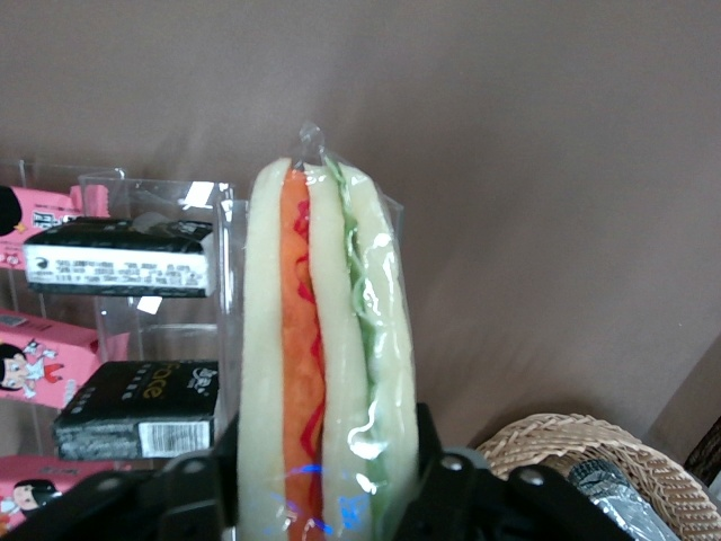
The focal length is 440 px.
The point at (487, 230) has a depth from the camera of 35 cm.
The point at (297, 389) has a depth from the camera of 12 cm.
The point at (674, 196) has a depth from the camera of 35 cm.
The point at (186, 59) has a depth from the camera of 29 cm.
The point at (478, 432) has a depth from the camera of 40 cm.
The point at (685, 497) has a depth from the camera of 37 cm.
